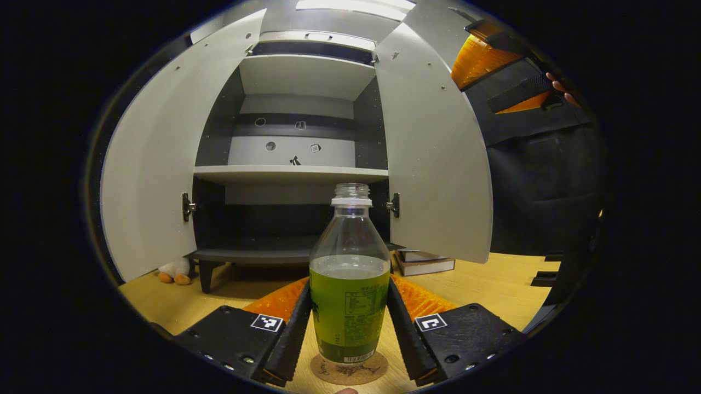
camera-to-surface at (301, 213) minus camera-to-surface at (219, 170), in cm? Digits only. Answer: 30.4
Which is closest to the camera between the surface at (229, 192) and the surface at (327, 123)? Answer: surface at (229, 192)
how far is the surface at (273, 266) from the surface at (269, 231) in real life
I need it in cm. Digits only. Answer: 14.3
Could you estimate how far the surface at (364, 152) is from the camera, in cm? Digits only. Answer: 57.9
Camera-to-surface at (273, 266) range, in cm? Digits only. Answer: 53.3
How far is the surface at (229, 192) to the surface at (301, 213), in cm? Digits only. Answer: 26.2
